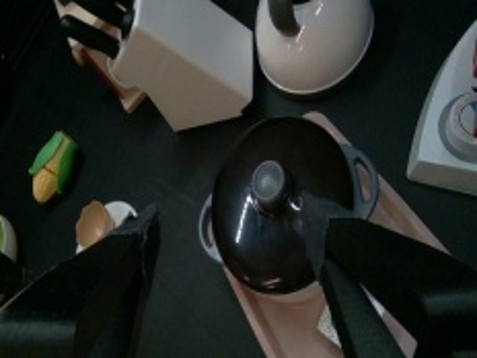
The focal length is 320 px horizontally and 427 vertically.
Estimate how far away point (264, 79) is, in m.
0.392
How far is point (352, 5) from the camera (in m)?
0.305
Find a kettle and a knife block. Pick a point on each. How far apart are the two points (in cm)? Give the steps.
Kettle: at (315, 19), depth ≈ 30.5 cm
Knife block: at (190, 56), depth ≈ 32.4 cm
Offset across the image ≈ 12.2 cm
Depth offset = 32.4 − 30.5 = 1.9 cm
Straight-line distance = √(offset across the image² + depth offset²) = √(12.2² + 1.9²) = 12.3 cm
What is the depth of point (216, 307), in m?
0.325
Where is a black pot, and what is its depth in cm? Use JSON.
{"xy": [251, 223], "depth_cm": 25.4}
